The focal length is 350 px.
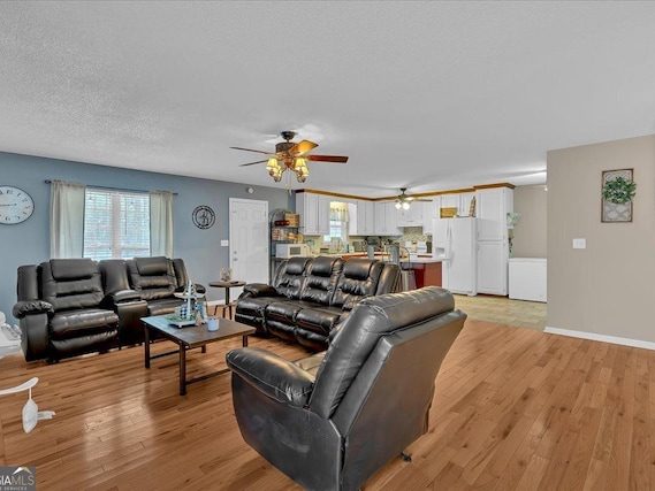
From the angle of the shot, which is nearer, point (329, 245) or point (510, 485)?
point (510, 485)

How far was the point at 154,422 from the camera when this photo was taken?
7.86 feet

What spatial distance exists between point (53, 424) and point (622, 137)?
6061 mm

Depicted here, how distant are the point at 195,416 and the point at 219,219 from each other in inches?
192

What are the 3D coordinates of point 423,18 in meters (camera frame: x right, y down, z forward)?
(0.52, -1.24, 1.89)

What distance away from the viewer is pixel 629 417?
2424 millimetres

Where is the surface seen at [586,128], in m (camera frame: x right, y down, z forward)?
(2.78, -1.26, 3.70)

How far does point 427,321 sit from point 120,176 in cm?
572

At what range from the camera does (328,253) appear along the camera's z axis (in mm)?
8641

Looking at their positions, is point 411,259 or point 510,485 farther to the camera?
point 411,259

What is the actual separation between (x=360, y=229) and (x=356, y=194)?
982 millimetres

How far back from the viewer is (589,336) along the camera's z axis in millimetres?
4311

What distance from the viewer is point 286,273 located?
4947 mm

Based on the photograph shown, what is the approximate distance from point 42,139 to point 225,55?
10.4 ft

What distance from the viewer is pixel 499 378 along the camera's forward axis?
3109 millimetres

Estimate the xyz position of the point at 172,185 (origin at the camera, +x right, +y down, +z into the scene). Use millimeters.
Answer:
(-2768, -1064, 6224)

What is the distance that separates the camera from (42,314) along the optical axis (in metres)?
3.52

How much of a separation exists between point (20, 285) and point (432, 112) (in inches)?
187

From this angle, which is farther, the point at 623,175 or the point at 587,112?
the point at 623,175

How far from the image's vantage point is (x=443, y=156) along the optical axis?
4.98 meters

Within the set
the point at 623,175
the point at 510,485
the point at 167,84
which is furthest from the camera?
the point at 623,175

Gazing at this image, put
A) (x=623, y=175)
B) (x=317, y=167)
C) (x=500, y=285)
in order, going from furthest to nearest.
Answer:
(x=500, y=285), (x=317, y=167), (x=623, y=175)

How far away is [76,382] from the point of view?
10.1 ft
